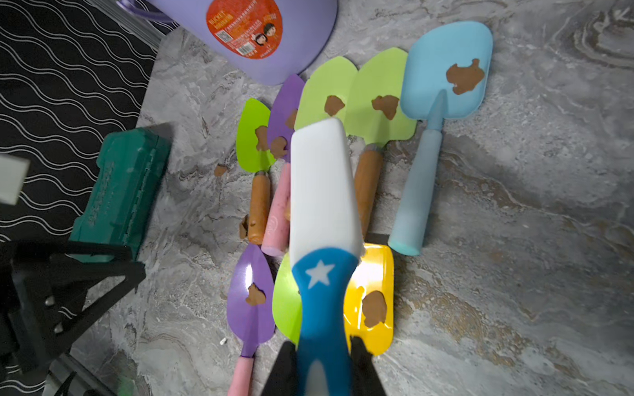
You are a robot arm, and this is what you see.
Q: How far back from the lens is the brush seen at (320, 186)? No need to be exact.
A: The scene depth at the brush seen at (320, 186) is 0.14 m.
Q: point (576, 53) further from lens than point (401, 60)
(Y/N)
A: N
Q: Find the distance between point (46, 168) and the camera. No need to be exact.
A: The distance between the lens and point (46, 168) is 0.55 m.
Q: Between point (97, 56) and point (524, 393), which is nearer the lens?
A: For point (524, 393) versus point (97, 56), closer to the camera is point (524, 393).
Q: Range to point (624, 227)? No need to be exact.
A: The estimated depth of point (624, 227) from the camera is 0.16 m.
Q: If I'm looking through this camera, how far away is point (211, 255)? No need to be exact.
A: Point (211, 255) has a depth from the camera of 0.37 m.
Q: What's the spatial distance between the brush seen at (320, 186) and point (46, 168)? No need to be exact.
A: The Euclidean distance from the brush seen at (320, 186) to point (46, 168) measures 0.70 m.
